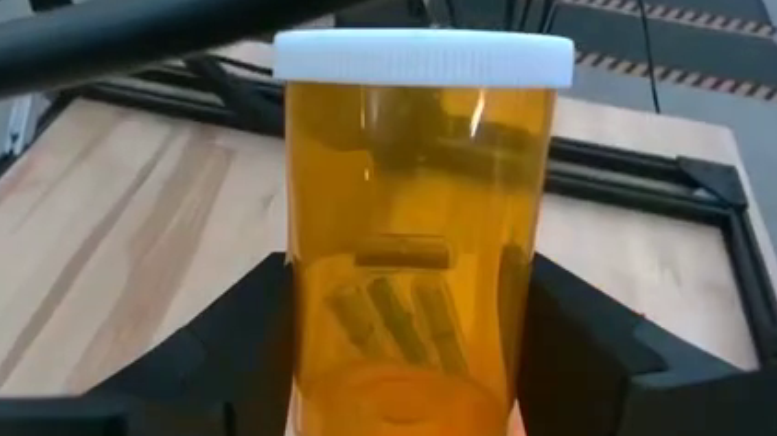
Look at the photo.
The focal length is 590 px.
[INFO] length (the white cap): 4 cm.
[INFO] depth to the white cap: 8 cm.
